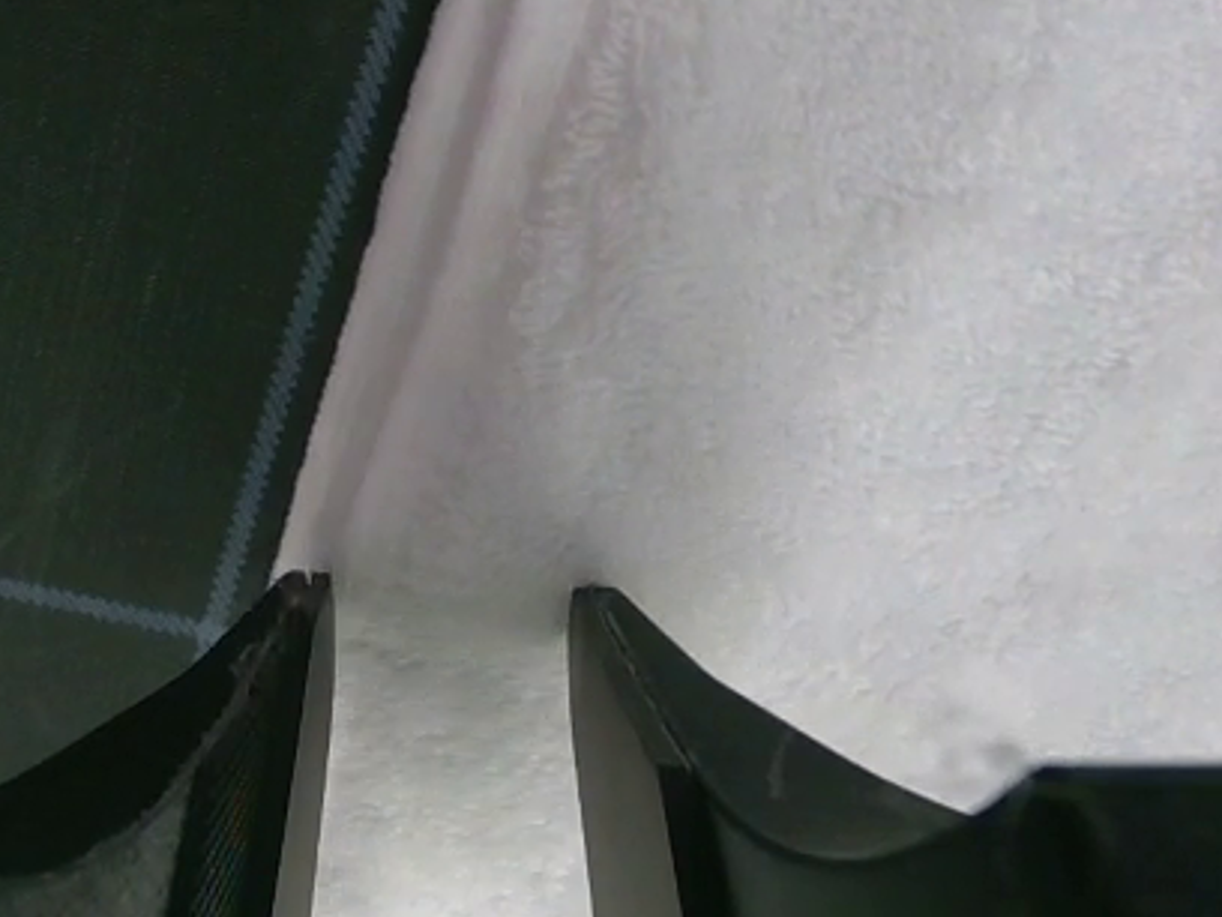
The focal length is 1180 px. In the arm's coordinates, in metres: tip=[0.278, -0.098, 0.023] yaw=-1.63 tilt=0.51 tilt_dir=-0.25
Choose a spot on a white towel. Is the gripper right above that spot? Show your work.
White towel: pixel (897, 274)
Where the gripper would land: (443, 587)
Offset right in the picture ≈ 0.057 m
Offset up in the picture ≈ 0.041 m
Picture right, in the arm's axes = (cos(yaw), sin(yaw)) = (cos(-1.63), sin(-1.63)) = (-0.059, -0.998)
Picture up, in the arm's axes = (-sin(yaw), cos(yaw)) = (0.998, -0.059)
Move = offset right × picture right + offset up × picture up = 0.057 × (-0.059, -0.998) + 0.041 × (0.998, -0.059) = (0.038, -0.059) m
New position = tip + move = (0.278, -0.098) + (0.038, -0.059) = (0.316, -0.157) m
Distance to move = √(0.038² + (-0.059)²) = 0.070 m
Lined up (within 0.02 m)? 0.070 ≥ 0.02, so no
